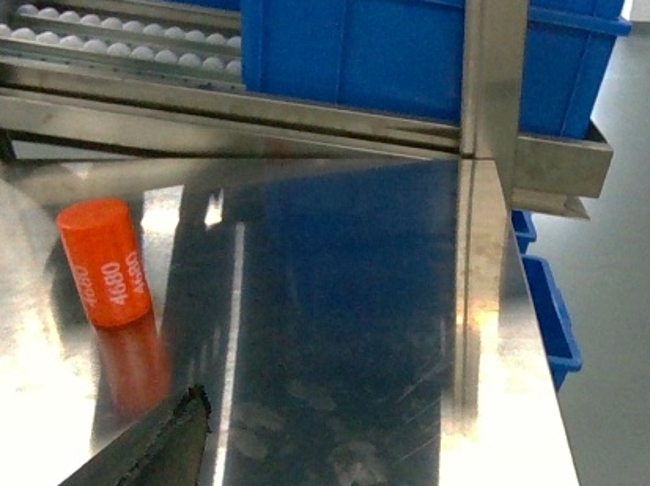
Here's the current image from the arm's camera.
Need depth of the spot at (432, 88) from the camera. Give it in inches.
31
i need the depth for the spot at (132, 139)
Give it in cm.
80
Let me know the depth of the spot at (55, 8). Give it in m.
1.20
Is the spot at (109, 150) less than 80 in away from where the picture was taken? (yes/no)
yes
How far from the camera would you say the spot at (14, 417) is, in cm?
40
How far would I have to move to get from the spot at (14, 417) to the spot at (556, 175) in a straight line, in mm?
647
